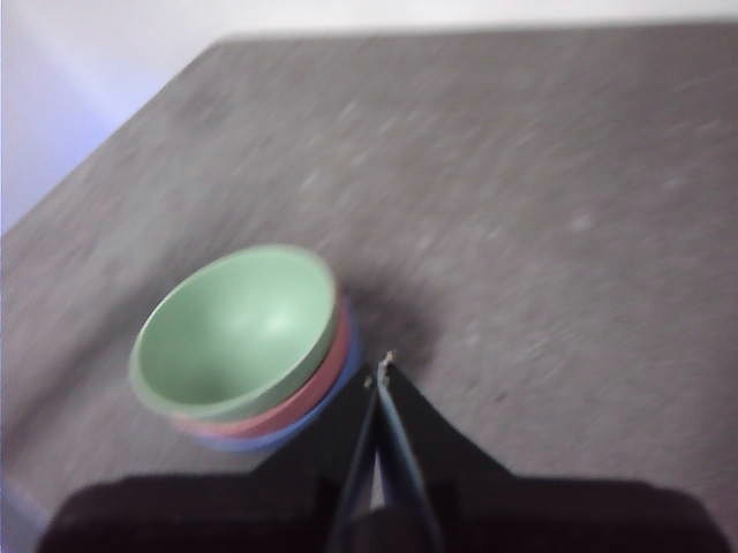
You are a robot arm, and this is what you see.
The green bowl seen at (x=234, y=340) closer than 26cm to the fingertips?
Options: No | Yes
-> No
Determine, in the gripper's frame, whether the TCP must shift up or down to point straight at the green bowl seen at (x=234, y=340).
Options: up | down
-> down
